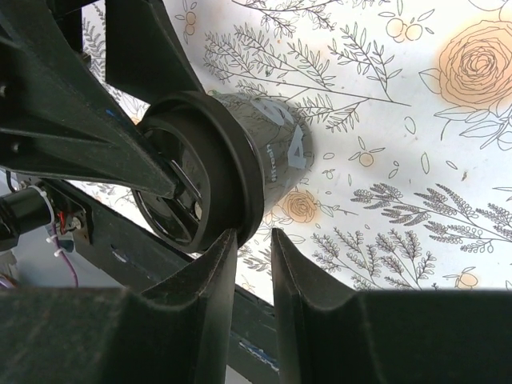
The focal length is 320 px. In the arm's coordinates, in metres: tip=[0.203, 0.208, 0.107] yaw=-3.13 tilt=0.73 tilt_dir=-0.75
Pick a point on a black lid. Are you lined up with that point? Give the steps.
Black lid: pixel (184, 184)
Going straight down, the gripper lands at: (257, 232)
Error right in the picture ~ -0.035 m
Error up in the picture ~ 0.020 m
Picture right, in the arm's axes = (cos(yaw), sin(yaw)) = (cos(-3.13), sin(-3.13)) = (-1.000, -0.012)
Picture up, in the arm's axes = (-sin(yaw), cos(yaw)) = (0.012, -1.000)
Move = error right * picture right + error up * picture up = -0.035 * (-1.000, -0.012) + 0.020 * (0.012, -1.000) = (0.035, -0.020) m
Target = tip + move = (0.203, 0.208) + (0.035, -0.020) = (0.238, 0.188) m
Length of the move = sqrt(0.035**2 + (-0.020)**2) = 0.040 m
Lined up (within 0.02 m)? 0.040 >= 0.02, so no
